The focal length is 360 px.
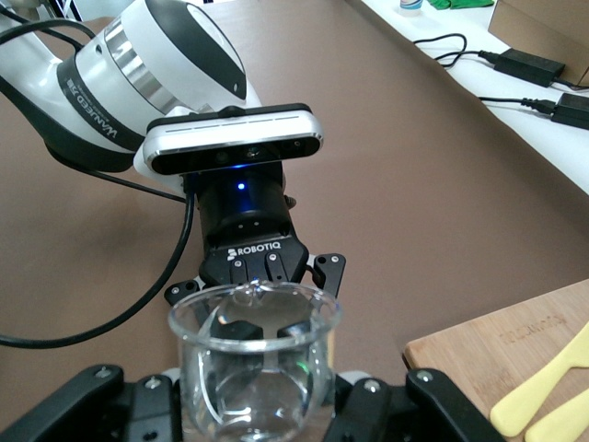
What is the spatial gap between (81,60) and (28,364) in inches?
11.27

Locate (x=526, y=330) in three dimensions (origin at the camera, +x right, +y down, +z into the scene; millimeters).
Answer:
(210, 98, 323)

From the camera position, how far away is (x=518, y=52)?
0.689 meters

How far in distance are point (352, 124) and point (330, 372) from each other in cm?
51.4

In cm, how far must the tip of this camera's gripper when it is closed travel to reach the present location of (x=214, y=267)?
9.6

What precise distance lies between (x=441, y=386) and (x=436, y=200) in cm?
39.5

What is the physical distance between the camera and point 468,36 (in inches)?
31.75

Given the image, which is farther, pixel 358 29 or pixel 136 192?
pixel 358 29

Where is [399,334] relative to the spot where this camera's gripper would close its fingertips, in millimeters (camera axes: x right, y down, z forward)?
(110, 49, 180)

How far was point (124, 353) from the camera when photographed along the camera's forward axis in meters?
0.342

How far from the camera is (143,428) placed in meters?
0.091

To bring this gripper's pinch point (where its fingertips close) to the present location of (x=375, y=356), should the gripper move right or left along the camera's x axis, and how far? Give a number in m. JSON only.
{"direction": "right", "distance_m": 0.084}

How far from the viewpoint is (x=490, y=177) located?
19.21 inches

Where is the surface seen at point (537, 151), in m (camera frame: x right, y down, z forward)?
(0.356, -0.105, 0.523)

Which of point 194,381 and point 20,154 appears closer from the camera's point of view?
point 194,381

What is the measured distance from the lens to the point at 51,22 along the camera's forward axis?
0.266m

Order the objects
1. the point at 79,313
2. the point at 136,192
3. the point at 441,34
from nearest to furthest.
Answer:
the point at 79,313
the point at 136,192
the point at 441,34

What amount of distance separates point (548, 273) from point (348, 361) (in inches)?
9.56

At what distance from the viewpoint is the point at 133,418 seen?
93 mm

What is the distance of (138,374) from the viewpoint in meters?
0.329

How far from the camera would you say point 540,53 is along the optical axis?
2.255 ft

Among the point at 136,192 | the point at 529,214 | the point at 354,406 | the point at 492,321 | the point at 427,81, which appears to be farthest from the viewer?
the point at 427,81

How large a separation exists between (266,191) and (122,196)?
0.312 metres

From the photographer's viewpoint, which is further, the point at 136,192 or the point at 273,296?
the point at 136,192

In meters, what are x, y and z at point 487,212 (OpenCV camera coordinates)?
(0.240, -0.013, 0.446)

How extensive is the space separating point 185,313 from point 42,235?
41.5 cm

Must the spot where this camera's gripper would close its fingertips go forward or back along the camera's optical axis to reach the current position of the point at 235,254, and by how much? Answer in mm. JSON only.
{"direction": "forward", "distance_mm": 86}
